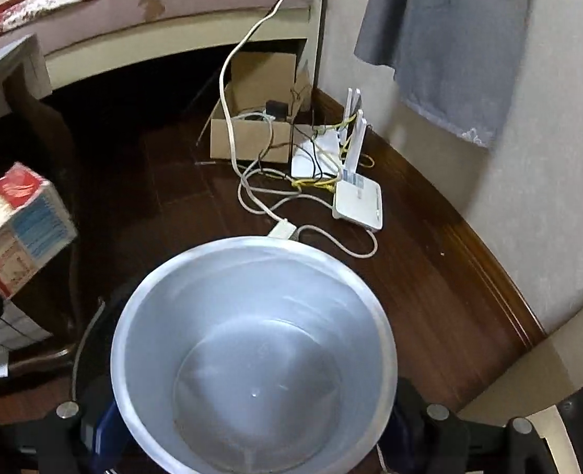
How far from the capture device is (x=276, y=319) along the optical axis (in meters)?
0.124

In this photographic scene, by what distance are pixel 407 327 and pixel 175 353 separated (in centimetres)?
51.2

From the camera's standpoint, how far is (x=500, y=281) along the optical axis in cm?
55.2

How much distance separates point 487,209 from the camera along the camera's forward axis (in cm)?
55.9

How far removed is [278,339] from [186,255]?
0.048m

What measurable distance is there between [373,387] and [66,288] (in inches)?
20.14

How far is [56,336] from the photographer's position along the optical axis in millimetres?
336

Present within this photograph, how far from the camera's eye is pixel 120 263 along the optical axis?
56.5 cm

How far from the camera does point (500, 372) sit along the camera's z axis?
18.97 inches

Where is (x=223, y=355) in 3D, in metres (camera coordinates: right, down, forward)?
(-0.025, 0.045, 0.114)

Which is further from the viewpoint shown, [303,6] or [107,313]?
[303,6]

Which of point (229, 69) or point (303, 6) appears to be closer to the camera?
point (303, 6)

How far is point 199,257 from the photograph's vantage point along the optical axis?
106 millimetres

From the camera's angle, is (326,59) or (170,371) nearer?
(170,371)

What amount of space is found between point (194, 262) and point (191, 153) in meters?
0.776

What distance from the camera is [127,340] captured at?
82 mm

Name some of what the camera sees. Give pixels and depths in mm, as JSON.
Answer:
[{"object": "paper cup", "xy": [253, 366], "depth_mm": 112}]

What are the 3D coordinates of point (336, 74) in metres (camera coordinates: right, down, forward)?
(0.143, -0.480, 0.858)
